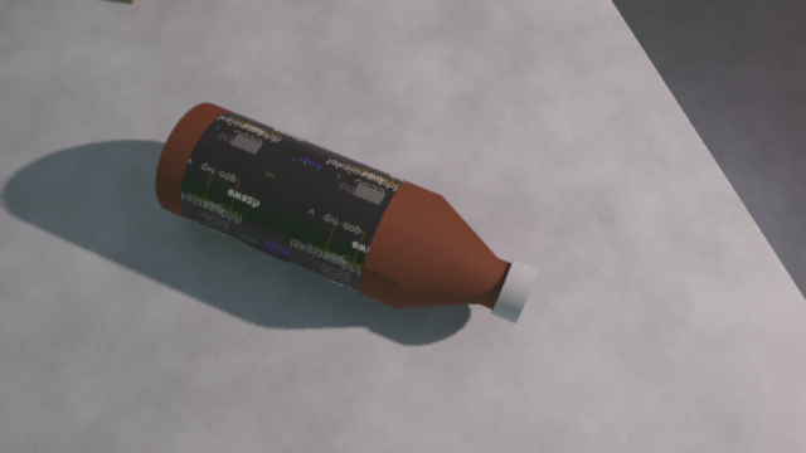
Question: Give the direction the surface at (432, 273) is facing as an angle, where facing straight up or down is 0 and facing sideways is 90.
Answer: 46 degrees

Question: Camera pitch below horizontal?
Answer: 65 degrees

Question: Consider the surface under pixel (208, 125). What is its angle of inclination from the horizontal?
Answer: 14 degrees

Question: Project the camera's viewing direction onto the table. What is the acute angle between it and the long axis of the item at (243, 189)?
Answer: 71 degrees

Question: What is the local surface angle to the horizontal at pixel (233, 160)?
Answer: 10 degrees

